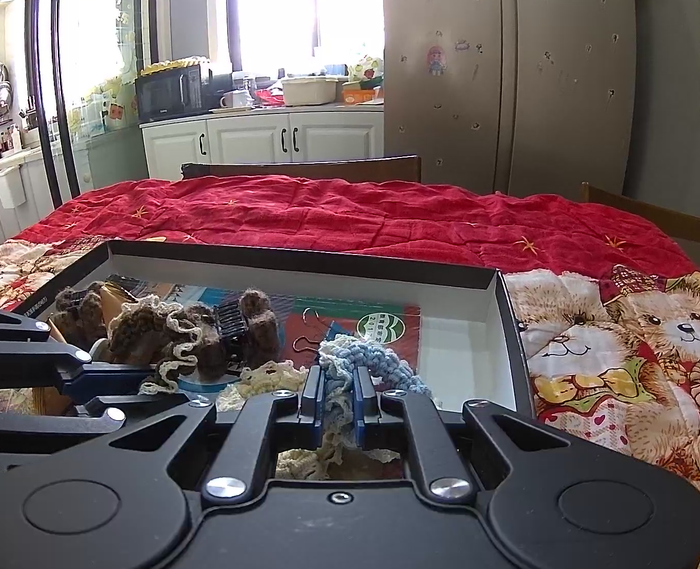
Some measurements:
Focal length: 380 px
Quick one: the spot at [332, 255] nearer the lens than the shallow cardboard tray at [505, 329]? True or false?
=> False
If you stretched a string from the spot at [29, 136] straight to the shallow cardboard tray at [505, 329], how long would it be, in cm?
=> Approximately 383.0 centimeters
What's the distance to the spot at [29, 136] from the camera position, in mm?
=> Approximately 2292 millimeters
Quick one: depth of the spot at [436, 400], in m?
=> Approximately 0.173 meters
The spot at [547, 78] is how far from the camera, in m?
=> Approximately 0.993 meters
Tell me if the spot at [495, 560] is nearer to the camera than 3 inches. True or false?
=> True
